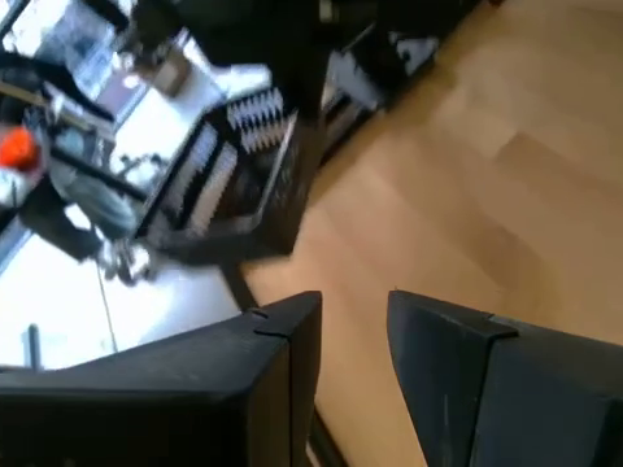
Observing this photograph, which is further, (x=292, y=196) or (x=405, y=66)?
(x=405, y=66)

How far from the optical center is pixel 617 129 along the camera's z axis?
416 mm

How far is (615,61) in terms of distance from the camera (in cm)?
44.2

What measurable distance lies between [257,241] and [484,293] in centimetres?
27.7

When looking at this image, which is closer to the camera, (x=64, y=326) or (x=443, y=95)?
(x=443, y=95)

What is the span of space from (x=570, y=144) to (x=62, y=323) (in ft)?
9.749

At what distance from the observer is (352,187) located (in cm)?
59.3

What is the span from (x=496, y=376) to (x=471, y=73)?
22.46 inches

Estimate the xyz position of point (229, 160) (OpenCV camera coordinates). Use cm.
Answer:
(-8.3, -7.4, 42.4)

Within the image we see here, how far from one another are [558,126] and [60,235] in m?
2.445

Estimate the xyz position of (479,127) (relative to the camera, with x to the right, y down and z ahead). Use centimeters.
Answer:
(20.5, -12.9, 51.0)

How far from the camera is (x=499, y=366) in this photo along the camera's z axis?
60 mm

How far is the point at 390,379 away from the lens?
45.3 centimetres

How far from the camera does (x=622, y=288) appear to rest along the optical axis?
364 mm

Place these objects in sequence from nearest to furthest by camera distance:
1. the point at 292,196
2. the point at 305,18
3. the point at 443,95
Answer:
the point at 305,18 → the point at 292,196 → the point at 443,95

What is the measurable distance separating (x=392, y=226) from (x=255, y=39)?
35.5 cm

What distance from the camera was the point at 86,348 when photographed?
7.994 feet

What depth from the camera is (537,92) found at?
0.483 meters

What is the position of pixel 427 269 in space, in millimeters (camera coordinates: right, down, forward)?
(133, 41, 479)

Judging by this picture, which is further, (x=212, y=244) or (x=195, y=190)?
(x=195, y=190)

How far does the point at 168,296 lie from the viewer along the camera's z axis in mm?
2202

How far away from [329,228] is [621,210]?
335 mm

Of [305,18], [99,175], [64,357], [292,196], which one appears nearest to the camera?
[305,18]
